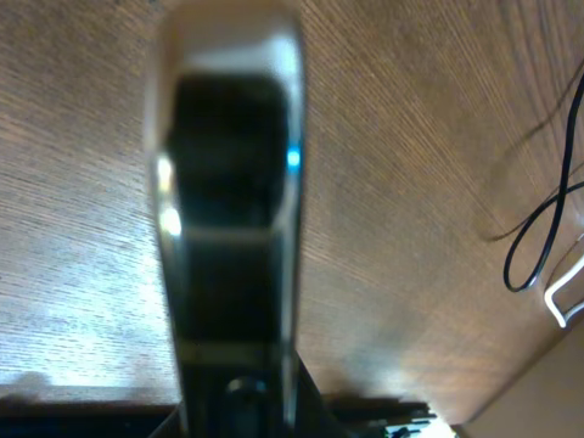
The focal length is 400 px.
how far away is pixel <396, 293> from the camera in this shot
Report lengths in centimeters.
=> 34.8
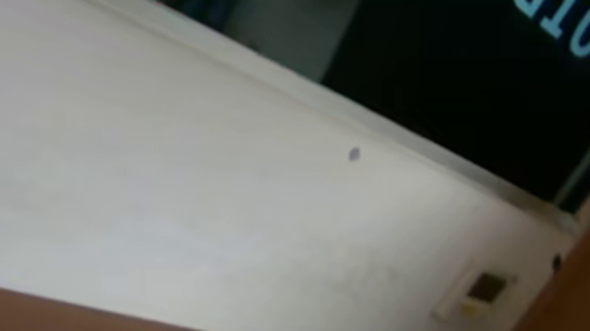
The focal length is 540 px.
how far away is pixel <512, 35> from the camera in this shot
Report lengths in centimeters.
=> 84.7
